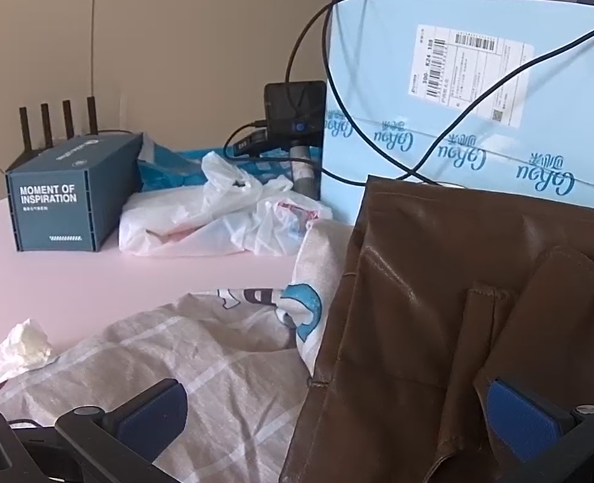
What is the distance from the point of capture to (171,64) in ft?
5.697

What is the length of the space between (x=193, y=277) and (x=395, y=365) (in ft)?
0.864

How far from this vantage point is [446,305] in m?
0.223

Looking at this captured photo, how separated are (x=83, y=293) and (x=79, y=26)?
1.497m

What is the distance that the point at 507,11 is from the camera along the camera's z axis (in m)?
0.320

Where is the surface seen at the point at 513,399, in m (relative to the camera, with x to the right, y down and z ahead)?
(0.058, 0.043, 0.111)

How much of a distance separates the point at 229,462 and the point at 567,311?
182mm

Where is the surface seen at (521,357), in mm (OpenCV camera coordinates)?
(96, 49, 177)

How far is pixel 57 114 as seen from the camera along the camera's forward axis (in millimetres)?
1535

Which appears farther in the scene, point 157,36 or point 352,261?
point 157,36

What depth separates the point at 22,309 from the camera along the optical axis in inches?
14.23

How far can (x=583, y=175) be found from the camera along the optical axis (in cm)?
30.2

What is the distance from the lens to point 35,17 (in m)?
1.340

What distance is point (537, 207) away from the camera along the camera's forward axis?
0.835ft

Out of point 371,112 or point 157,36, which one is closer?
point 371,112

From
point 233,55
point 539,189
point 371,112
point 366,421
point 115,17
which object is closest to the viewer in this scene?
point 366,421

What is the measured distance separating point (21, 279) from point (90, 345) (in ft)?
0.750

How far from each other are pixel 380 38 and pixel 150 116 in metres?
1.518

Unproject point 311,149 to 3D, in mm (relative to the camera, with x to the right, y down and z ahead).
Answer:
(18, -120, 598)

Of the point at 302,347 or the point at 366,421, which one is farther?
the point at 302,347

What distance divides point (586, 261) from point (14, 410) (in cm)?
30.8

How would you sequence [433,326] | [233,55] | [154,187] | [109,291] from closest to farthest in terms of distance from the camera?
1. [433,326]
2. [109,291]
3. [154,187]
4. [233,55]

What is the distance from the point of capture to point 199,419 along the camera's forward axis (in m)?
0.232
